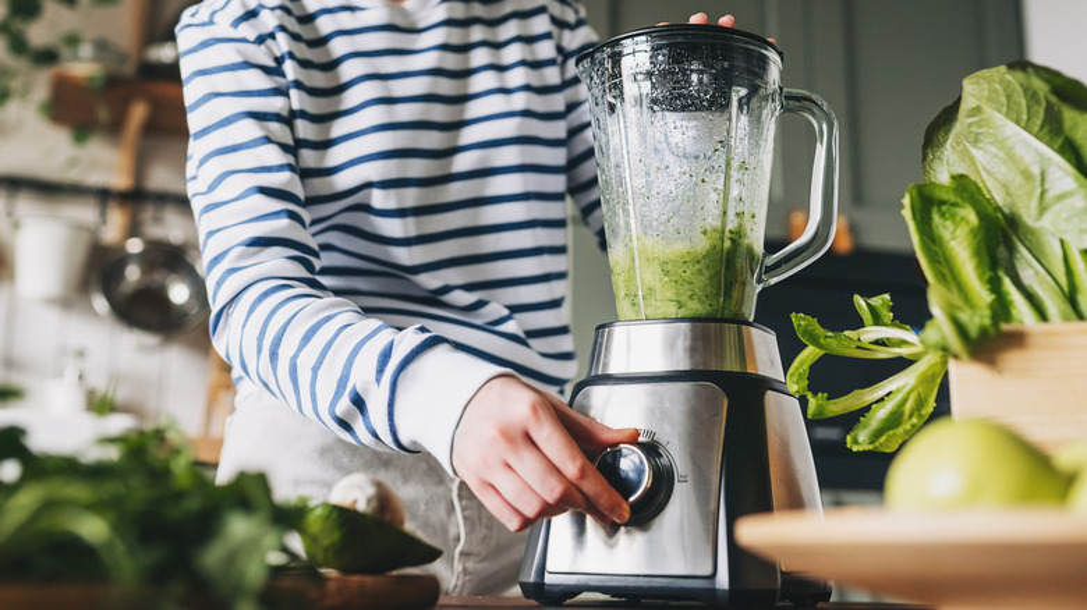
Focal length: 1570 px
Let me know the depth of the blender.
1.004 m

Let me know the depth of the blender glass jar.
1.140 m

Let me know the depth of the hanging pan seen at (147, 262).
2.615 m

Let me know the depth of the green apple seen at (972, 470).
0.713 m

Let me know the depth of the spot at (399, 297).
1.325 m

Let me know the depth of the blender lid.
1.096 m

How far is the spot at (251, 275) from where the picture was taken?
1.149 m

